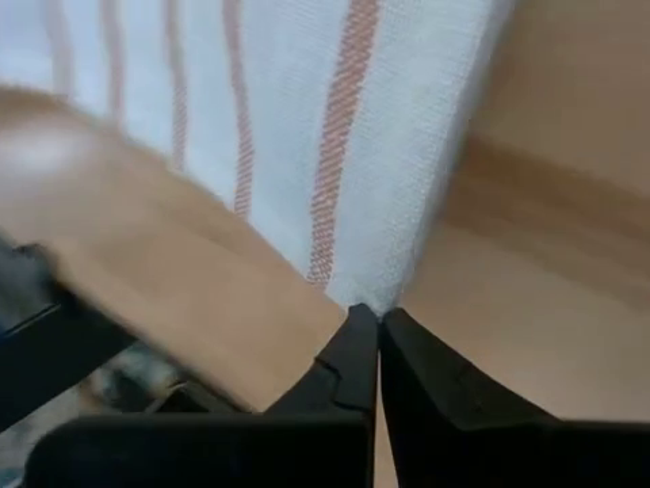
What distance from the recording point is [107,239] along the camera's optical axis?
233 millimetres

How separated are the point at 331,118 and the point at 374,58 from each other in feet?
0.066

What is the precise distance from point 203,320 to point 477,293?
0.470 feet

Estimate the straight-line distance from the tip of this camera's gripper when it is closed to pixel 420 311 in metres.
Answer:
0.033

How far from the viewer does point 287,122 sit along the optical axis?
12.6 centimetres

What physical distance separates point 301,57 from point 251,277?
0.301 ft

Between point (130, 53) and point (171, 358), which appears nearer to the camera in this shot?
point (130, 53)

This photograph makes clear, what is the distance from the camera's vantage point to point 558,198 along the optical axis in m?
0.097

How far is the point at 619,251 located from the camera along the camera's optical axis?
0.096m

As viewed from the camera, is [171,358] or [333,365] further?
[171,358]

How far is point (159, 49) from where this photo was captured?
14.2cm

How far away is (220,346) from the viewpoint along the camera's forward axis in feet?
0.733

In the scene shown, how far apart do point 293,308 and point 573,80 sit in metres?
0.122

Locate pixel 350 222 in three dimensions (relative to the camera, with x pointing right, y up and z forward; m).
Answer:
(0.007, 0.006, 0.128)

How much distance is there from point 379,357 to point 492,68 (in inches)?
2.58

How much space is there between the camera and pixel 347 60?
107 mm

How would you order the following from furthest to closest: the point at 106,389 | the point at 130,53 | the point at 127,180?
the point at 106,389, the point at 127,180, the point at 130,53

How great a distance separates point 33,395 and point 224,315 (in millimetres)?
2065

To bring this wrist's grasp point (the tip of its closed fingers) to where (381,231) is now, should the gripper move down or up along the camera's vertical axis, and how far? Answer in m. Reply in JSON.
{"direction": "up", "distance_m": 0.023}

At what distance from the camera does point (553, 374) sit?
0.122 metres

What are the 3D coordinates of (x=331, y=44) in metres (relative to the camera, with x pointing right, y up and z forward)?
(0.002, 0.049, 0.108)

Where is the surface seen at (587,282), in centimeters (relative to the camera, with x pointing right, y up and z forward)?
(6.3, -0.9, 10.3)

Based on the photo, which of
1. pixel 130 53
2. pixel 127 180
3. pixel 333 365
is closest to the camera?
pixel 333 365

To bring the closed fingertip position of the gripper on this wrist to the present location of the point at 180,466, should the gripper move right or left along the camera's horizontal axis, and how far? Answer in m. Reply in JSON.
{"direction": "left", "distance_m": 0.026}

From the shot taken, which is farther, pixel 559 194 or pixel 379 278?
pixel 379 278

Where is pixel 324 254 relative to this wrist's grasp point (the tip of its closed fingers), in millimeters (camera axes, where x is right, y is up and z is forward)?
(-14, 16, 30)

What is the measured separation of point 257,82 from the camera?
12.6 centimetres
